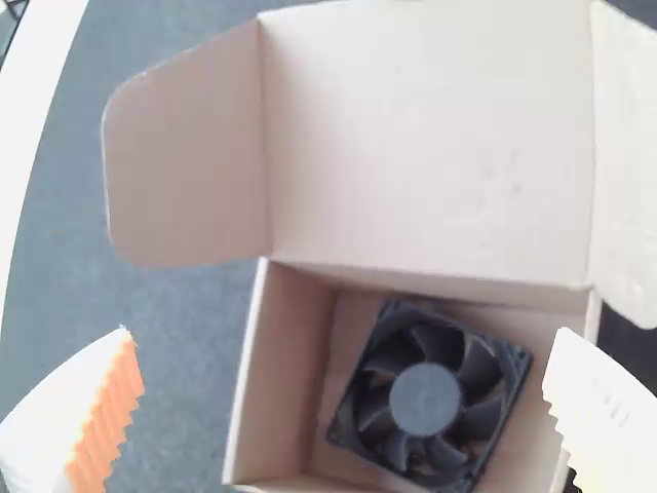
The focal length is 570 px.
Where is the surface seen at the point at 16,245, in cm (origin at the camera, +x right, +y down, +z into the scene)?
(-36.9, -1.5, 55.5)

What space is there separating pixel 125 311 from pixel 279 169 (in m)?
0.246

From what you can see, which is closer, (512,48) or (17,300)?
(512,48)

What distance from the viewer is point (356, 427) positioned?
0.307 metres

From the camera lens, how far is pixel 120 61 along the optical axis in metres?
0.544

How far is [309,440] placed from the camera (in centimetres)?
34.3

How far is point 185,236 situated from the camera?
0.825 feet

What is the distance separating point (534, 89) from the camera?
21.0 cm

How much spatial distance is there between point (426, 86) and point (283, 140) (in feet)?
0.251

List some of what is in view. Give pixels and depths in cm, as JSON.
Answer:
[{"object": "raised lid", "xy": [431, 145], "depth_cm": 23.8}]

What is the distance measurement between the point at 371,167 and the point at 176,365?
0.243 meters

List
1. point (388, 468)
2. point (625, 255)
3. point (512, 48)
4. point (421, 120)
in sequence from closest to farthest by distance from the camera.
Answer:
point (625, 255), point (512, 48), point (421, 120), point (388, 468)

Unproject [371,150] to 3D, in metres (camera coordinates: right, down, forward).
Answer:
(0.016, -0.049, 0.251)

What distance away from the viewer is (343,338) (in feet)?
1.148

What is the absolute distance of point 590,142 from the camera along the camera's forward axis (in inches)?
8.04

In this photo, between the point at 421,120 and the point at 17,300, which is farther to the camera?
the point at 17,300

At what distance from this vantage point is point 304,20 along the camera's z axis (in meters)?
0.245

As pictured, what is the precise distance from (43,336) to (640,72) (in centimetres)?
54.3
